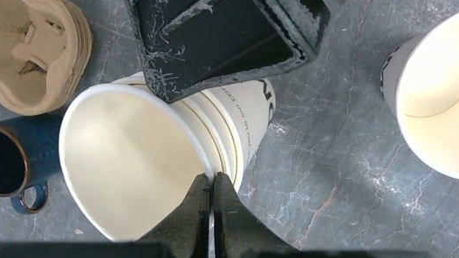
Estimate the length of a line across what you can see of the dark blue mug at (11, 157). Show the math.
Physical size ≈ 6.8 cm
Endpoints: (10, 199), (13, 119)
Size in the image = √((13 − 10)² + (199 − 119)²) = 80 px
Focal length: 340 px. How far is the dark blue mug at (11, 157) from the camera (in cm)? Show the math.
Depth = focal length × physical size ÷ size in the image = 340 × 6.8 ÷ 80 = 28.9 cm
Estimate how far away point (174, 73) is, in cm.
11.6
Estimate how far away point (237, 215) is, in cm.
9.7
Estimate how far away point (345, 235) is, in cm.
31.1
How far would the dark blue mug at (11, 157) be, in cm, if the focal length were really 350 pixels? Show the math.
Depth = focal length × physical size ÷ size in the image = 350 × 6.8 ÷ 80 = 29.8 cm
